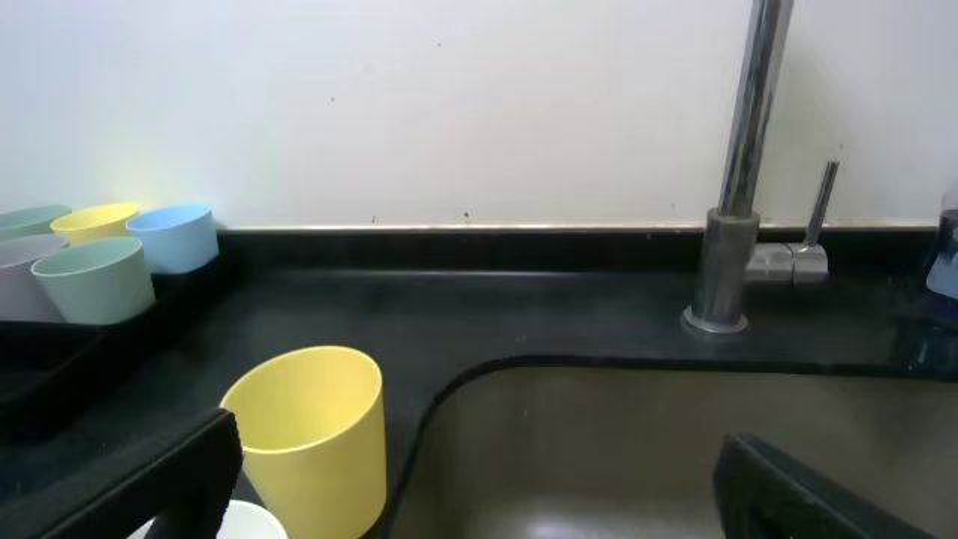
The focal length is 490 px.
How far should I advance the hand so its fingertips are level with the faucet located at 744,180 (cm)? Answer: 26.4 centimetres
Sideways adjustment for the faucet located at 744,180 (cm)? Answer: Right by 18.2 centimetres
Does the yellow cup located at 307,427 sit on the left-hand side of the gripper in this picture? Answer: Yes
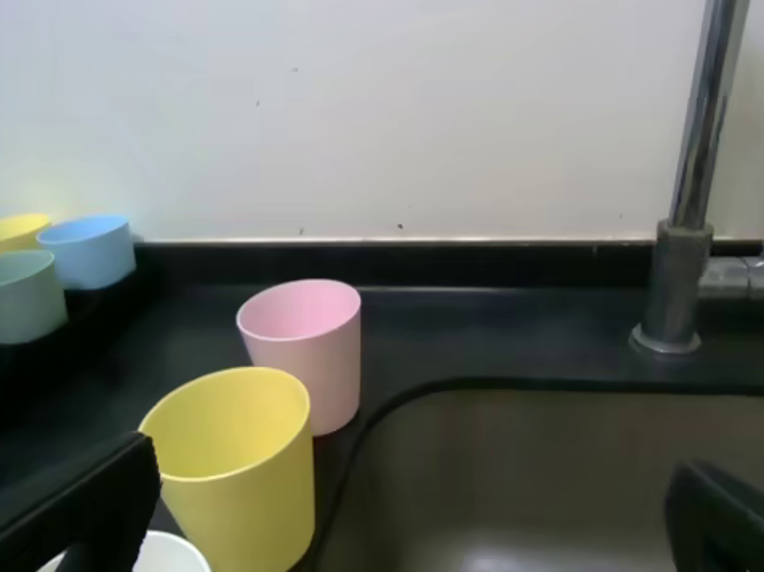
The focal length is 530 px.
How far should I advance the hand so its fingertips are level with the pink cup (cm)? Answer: 17.5 centimetres
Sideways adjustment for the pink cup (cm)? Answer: Left by 6.5 centimetres
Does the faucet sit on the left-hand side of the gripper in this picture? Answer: No
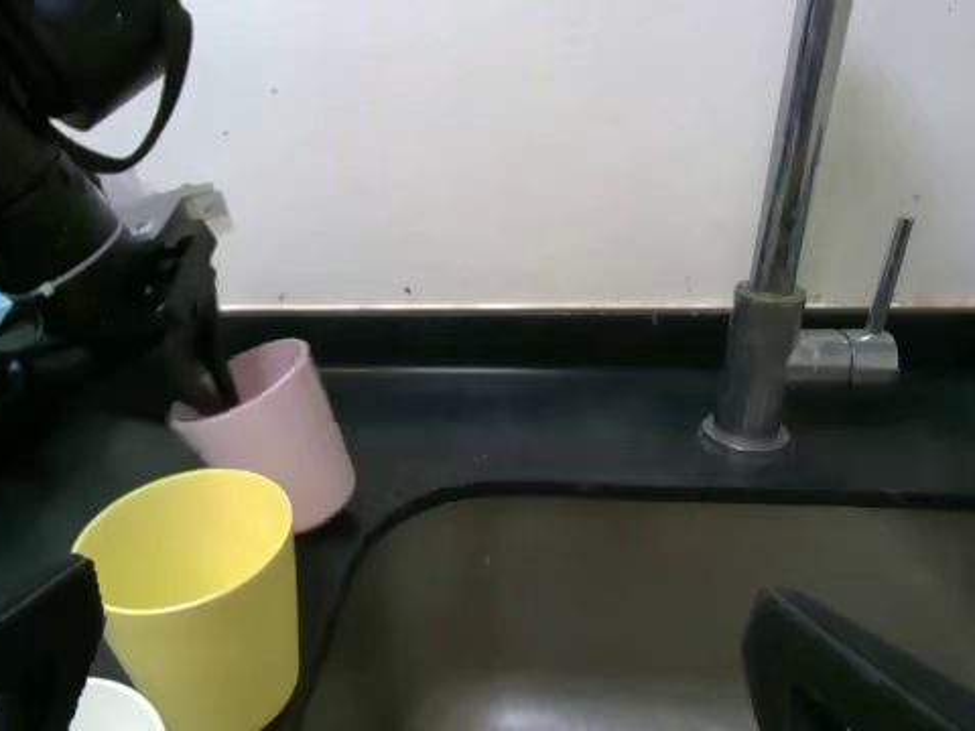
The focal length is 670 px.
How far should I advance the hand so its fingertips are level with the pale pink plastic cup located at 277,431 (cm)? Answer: 18.6 centimetres
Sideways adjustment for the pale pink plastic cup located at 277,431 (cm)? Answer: Left by 7.0 centimetres
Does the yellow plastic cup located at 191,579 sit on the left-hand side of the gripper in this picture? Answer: Yes
